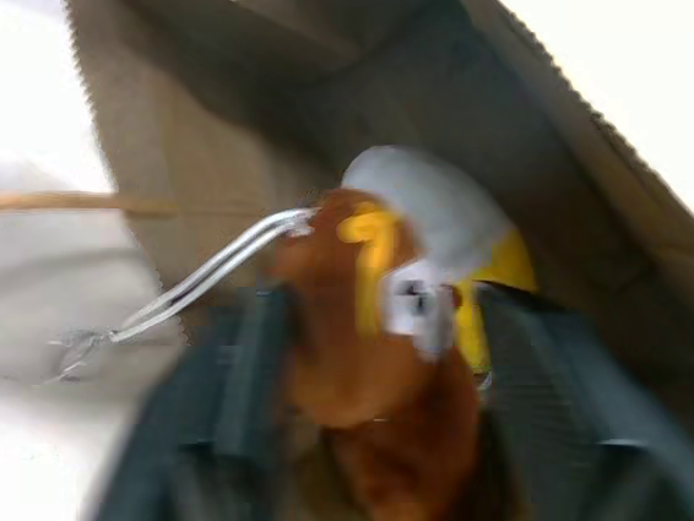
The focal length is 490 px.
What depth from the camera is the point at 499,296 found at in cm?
8.9

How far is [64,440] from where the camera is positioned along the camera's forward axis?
12.6 cm

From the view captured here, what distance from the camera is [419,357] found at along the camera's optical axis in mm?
101

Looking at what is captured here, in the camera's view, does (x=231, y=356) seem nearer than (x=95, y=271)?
Yes

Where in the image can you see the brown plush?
[359,370]

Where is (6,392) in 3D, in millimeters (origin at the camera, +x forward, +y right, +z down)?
(125, -90, 35)

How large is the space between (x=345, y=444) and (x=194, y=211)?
66 millimetres

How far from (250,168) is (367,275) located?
0.194ft

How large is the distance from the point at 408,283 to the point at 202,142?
0.07m

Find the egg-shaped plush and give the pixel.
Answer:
(453, 229)

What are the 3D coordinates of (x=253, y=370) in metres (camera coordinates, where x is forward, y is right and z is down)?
(0.067, -0.013, 0.015)

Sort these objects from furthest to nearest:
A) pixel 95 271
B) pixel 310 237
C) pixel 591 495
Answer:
pixel 95 271, pixel 310 237, pixel 591 495

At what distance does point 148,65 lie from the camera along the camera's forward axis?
0.406ft

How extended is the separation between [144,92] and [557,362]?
0.11 m

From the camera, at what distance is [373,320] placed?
0.10 m

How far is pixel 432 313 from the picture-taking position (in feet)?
0.33

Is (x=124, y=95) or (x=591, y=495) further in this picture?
(x=124, y=95)

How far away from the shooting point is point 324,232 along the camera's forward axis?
0.328 feet

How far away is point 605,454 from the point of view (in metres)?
0.06
